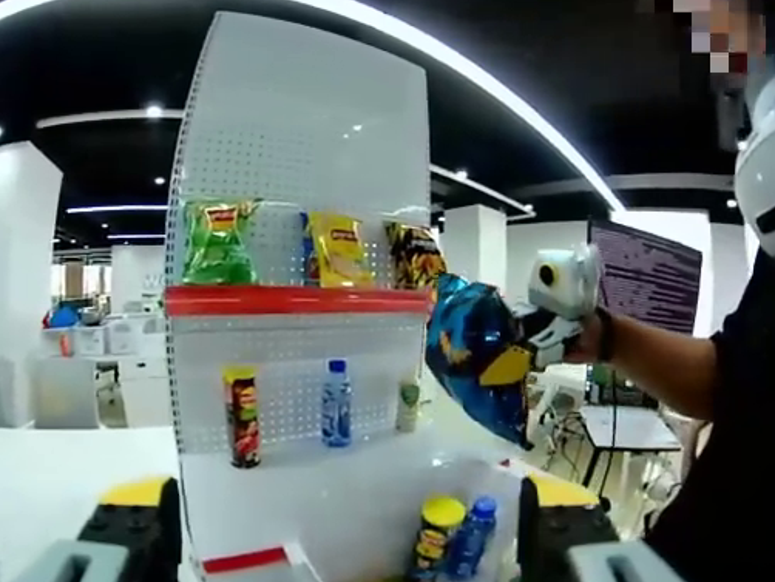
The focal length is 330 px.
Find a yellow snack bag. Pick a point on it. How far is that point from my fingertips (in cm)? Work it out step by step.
Where the fingertips would meet: at (343, 451), depth ≈ 12.4 cm
Yellow snack bag: at (337, 249), depth ≈ 64.5 cm
Ahead = object depth - fingertip depth = 64.5 - 12.4 = 52.1 cm
Right of the fingertips ≈ -2.4 cm
Down from the fingertips ≈ -20.6 cm
Straight-line distance = sqrt(ahead^2 + right^2 + down^2) = sqrt(52.1^2 + (-2.4)^2 + (-20.6)^2) = 56.1 cm
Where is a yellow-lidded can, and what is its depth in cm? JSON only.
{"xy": [431, 539], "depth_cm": 42.5}
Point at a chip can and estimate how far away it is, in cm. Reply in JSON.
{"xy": [243, 416], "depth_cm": 60.2}
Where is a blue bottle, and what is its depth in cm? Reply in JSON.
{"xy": [468, 536], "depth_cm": 44.0}
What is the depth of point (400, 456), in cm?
71.1
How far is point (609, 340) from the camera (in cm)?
31.0
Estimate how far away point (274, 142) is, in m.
0.68
